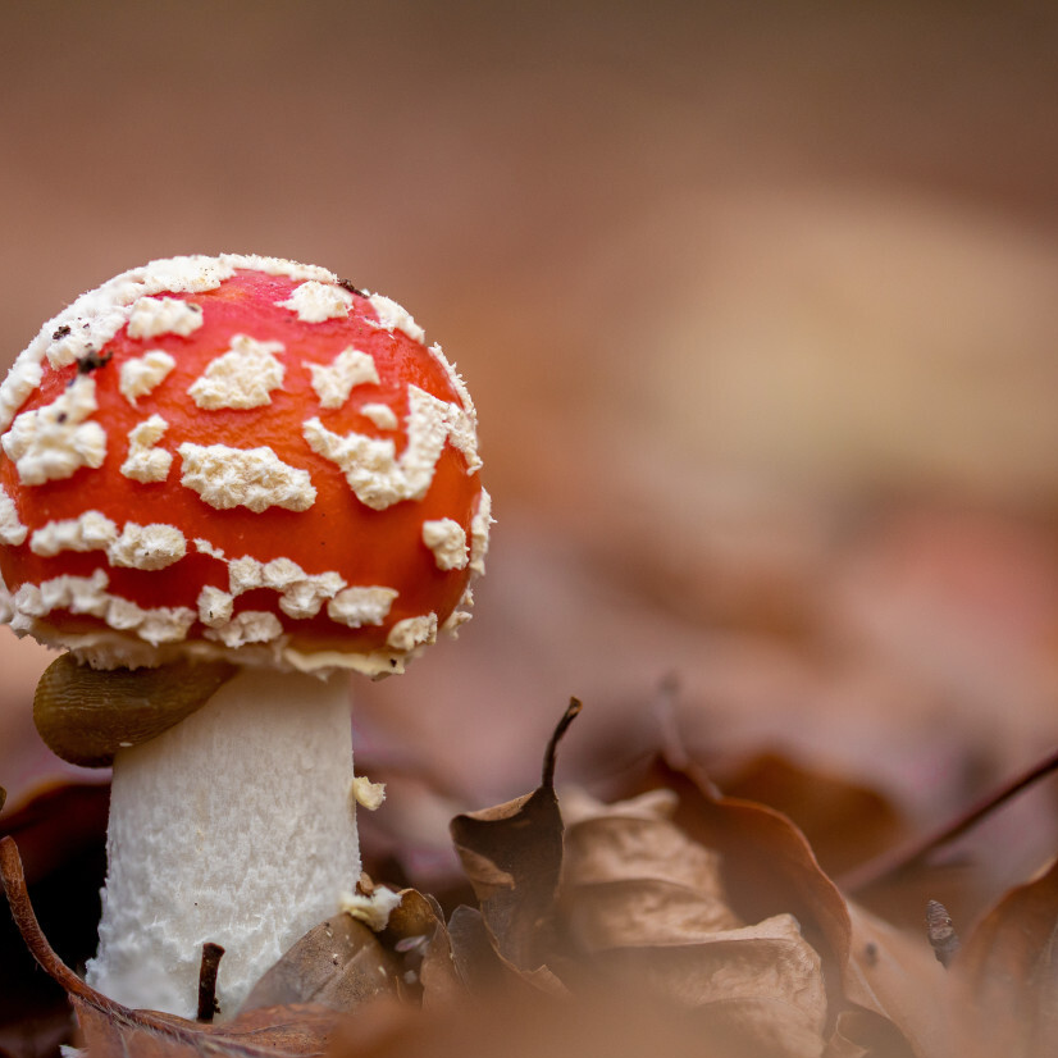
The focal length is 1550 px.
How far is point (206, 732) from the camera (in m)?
0.18
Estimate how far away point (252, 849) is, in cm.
18.1
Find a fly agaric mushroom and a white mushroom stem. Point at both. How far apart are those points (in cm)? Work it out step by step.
Fly agaric mushroom: pixel (226, 578), depth ≈ 16.3 cm
White mushroom stem: pixel (228, 840), depth ≈ 18.1 cm
Gap in the image plane ≈ 3.1 cm
Depth gap = 18.1 − 16.3 = 1.8 cm
Distance = √(gap in the image plane² + depth gap²) = √(3.1² + 1.8²) = 3.6 cm
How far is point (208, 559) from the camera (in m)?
0.16
